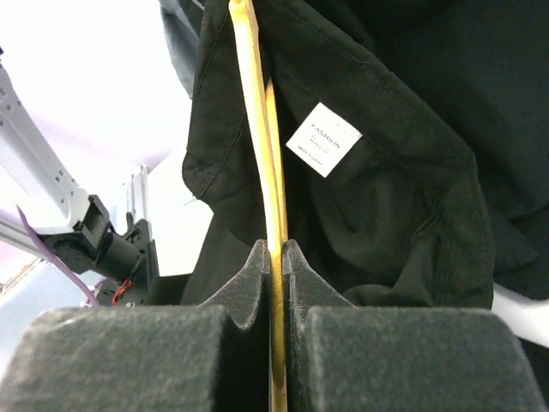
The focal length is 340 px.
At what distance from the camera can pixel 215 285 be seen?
0.367 meters

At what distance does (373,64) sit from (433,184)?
0.264ft

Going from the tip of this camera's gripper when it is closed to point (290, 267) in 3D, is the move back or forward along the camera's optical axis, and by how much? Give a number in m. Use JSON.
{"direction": "back", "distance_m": 0.042}

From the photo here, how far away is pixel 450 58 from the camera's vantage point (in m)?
0.280

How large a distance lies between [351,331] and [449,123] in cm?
30.5

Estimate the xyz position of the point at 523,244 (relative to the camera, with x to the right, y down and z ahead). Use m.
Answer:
(0.173, 0.024, 0.237)

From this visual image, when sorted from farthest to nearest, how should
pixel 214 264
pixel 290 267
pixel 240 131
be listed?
pixel 214 264, pixel 240 131, pixel 290 267

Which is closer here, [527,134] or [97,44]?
[527,134]

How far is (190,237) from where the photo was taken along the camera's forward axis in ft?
1.659

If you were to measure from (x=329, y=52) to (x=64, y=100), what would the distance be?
24.90 inches

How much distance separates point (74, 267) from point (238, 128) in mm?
407

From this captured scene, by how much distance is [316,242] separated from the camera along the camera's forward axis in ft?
0.854

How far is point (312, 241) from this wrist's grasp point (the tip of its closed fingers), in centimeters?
11.5

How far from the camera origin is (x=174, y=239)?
1.738 ft

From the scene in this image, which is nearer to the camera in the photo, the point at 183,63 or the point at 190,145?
the point at 190,145

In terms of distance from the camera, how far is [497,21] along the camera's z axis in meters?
0.259

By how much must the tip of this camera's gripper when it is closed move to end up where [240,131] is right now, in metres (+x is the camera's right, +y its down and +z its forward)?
(-0.021, -0.061, 0.042)

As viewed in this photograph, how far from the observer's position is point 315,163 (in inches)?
8.25

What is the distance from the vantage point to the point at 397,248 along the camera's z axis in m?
0.216

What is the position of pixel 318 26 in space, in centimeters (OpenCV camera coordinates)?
(1.9, -9.0, 16.4)

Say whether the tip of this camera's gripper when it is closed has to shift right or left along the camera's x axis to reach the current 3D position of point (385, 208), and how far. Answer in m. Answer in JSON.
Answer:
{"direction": "right", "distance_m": 0.068}

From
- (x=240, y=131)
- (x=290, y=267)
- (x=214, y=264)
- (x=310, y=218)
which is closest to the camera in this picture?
(x=290, y=267)

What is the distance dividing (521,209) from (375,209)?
4.87 inches

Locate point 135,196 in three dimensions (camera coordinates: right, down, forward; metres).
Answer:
(-0.300, -0.028, 0.694)

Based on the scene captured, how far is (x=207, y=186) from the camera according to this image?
0.670 feet

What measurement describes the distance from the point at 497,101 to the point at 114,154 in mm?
692

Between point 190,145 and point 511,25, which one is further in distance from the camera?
point 511,25
